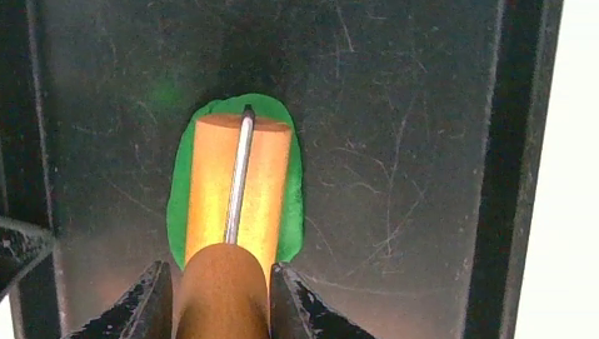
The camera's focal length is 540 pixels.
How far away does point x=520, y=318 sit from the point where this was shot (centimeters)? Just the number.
25.1
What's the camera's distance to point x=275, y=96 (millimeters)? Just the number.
238
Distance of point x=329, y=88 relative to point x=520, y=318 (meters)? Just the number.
0.133
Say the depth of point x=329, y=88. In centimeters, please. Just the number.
23.5
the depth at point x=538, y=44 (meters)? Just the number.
0.225
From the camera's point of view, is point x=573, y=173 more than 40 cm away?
No
